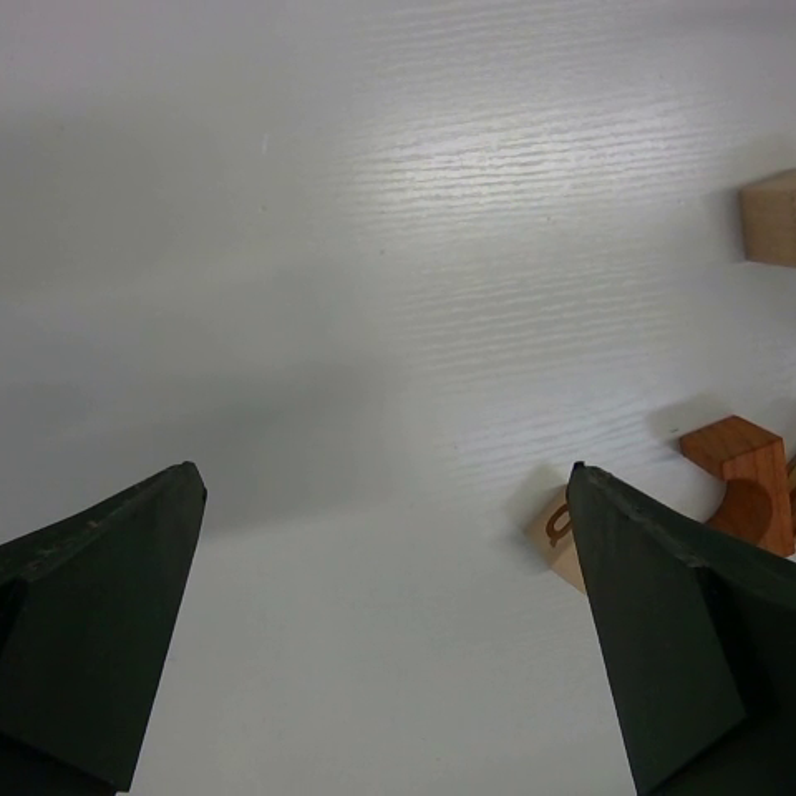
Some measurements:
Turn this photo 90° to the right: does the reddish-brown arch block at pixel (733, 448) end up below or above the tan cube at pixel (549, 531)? below
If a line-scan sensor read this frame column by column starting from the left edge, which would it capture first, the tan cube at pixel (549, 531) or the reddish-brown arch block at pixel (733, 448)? the tan cube
